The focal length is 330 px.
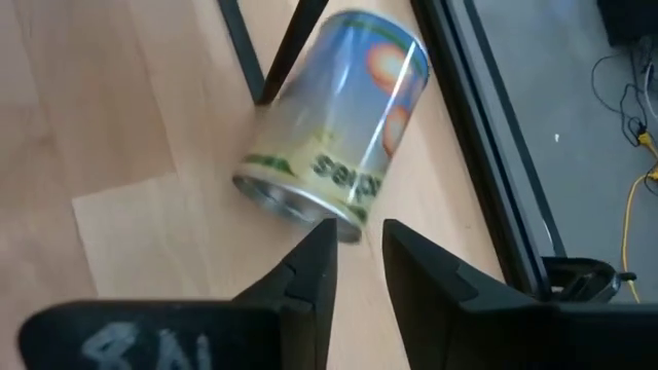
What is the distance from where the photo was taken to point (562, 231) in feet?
5.099

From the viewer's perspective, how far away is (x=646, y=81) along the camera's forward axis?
2.075 m

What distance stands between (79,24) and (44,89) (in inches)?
1.50

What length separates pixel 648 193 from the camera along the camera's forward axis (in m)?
1.865

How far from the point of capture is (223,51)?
0.192 m

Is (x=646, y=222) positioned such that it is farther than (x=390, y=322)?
Yes

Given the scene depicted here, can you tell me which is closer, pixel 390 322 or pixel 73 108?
pixel 73 108

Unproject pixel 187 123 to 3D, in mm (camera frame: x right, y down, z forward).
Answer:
(-75, -33, 178)

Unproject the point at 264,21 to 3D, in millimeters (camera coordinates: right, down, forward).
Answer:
(-38, -101, 205)

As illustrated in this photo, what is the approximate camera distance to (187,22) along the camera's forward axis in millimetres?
186

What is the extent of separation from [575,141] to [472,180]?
1883mm

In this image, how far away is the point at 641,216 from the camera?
180.4 centimetres

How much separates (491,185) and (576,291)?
97 millimetres

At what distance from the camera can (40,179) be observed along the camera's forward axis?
149 millimetres

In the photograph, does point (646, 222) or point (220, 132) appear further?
point (646, 222)

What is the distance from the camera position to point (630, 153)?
1871 millimetres

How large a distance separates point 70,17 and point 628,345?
227 millimetres
